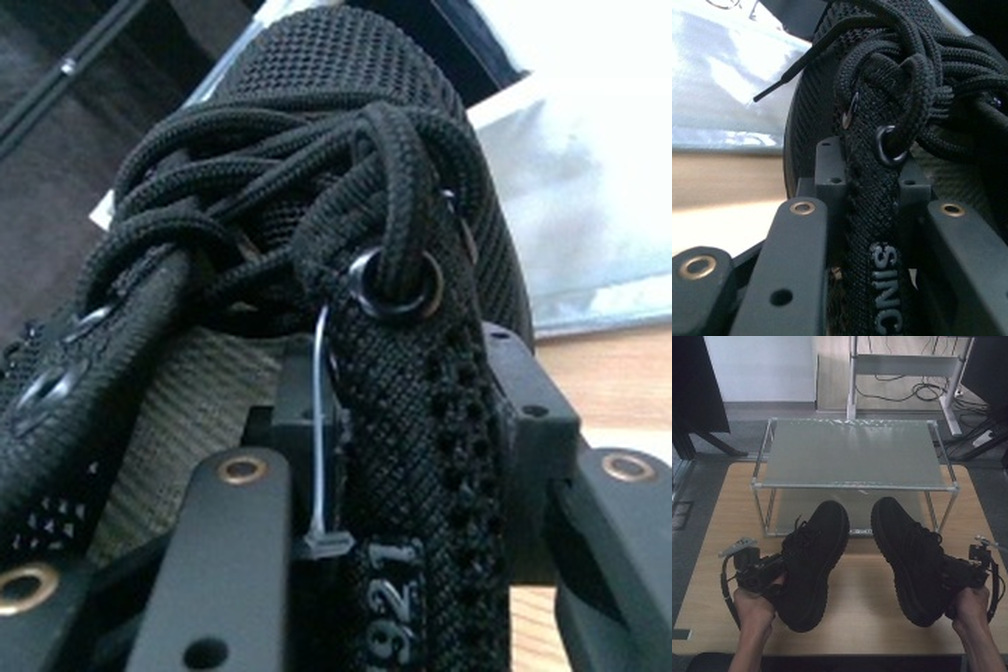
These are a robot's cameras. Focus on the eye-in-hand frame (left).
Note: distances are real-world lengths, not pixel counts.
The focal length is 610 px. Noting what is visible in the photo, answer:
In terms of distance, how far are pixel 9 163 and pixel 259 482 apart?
1.360m

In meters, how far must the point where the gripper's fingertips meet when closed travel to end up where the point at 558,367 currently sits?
0.211

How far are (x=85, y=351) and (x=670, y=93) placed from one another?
1.280ft

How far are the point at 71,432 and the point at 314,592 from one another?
3.4 centimetres

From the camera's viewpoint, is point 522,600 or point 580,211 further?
point 580,211

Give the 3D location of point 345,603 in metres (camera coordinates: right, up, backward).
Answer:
(0.001, -0.032, -0.073)

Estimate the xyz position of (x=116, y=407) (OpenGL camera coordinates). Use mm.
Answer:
(-28, -9, -79)

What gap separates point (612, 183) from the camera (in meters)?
0.350

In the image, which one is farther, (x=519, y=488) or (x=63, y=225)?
(x=63, y=225)

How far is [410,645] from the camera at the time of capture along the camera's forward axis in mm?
72

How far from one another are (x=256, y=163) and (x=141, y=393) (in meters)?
0.040

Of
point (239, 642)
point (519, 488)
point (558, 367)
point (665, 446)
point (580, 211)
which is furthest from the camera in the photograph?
point (580, 211)

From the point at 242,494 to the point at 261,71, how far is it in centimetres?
10.1

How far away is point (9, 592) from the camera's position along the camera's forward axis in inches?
2.39

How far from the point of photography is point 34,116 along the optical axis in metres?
1.198

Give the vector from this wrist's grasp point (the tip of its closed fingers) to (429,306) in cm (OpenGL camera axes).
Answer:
(0.2, 1.0, 3.2)

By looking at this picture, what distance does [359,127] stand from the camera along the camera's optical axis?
88mm

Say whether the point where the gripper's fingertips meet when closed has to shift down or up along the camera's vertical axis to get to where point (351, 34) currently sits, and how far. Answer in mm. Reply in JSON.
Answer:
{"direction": "up", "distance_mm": 74}

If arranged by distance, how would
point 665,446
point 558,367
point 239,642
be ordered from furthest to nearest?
point 558,367, point 665,446, point 239,642

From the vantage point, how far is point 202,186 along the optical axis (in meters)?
0.097

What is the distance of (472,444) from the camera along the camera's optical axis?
0.076m

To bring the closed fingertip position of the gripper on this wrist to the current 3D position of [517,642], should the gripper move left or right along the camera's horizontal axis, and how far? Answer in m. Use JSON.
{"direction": "right", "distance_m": 0.058}

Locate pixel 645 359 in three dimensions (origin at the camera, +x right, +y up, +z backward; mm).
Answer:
(135, -10, -262)

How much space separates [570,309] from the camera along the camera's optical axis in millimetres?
315

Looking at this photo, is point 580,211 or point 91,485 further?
point 580,211

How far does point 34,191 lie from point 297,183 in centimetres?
133.3

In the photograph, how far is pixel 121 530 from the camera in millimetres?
84
